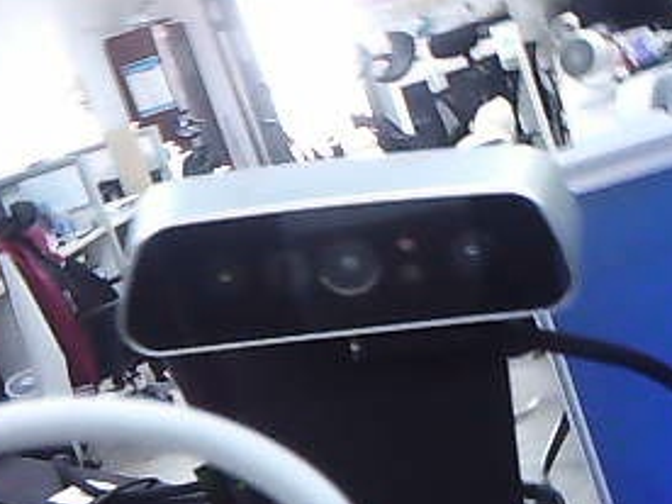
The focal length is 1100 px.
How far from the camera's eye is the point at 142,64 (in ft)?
20.969

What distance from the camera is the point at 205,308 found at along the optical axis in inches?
7.82

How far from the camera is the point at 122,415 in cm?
9.7

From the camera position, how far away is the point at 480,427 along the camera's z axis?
0.208 meters

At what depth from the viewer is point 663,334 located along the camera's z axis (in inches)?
19.69

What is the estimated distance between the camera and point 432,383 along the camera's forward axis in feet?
0.678

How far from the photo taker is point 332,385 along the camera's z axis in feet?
0.685

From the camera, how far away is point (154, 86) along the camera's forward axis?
20.887ft

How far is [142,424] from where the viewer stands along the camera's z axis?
0.096 meters
